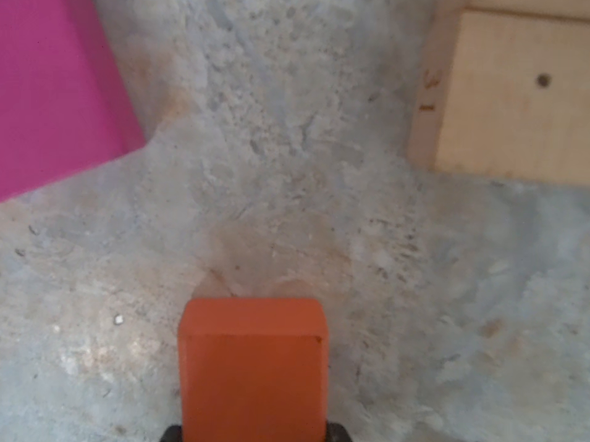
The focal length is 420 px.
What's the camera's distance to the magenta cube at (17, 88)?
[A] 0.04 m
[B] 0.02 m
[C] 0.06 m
C
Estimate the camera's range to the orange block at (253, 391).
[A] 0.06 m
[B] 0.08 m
B
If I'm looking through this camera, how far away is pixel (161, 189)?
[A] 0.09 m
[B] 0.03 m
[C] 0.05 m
A
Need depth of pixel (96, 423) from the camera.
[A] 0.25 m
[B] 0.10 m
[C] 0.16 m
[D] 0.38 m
B
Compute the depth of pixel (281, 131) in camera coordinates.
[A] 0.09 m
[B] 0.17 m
A
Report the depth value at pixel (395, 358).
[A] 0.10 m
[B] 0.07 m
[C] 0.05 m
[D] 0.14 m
A
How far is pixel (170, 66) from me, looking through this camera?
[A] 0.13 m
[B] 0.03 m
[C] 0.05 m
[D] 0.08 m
D
